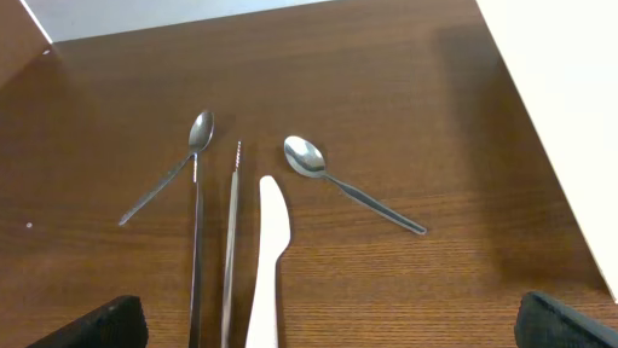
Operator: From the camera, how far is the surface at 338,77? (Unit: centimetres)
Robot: 42.4
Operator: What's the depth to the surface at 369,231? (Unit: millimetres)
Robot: 276
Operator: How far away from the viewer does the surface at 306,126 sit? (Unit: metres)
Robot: 0.376
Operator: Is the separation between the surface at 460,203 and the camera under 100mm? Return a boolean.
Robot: False
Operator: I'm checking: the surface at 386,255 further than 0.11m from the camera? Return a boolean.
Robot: True
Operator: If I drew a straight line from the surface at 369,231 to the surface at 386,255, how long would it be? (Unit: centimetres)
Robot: 2.4
